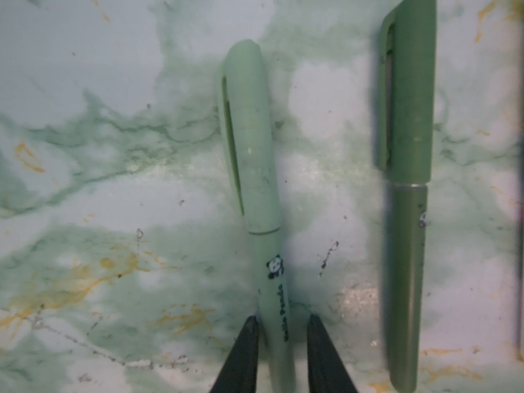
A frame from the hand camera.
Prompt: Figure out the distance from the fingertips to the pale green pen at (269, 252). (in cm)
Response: around 3.5 cm

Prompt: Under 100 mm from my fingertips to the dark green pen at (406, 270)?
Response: yes

